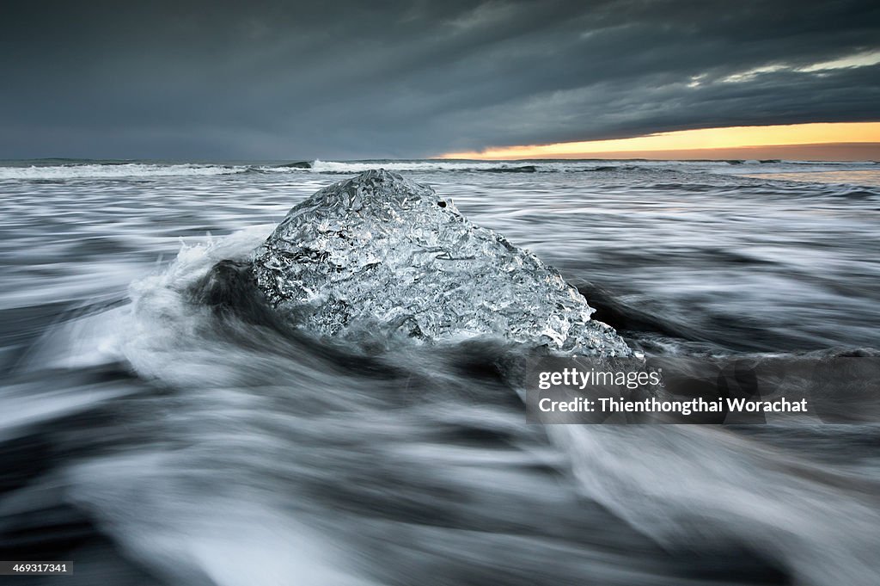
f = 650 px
<question>Need to know how long the ice chunk is before moving on. In m, please. A rough figure will do. Use a full sentence.</question>
<answer>In the real world, the longest dimension of the ice chunk is about 1.0 metres.</answer>
<question>If I'm looking through this camera, how far away is the ice chunk (m)? A rough figure will do. Use a full sentence.</question>
<answer>From where the picture was taken, the ice chunk is about 1.7 metres away.</answer>
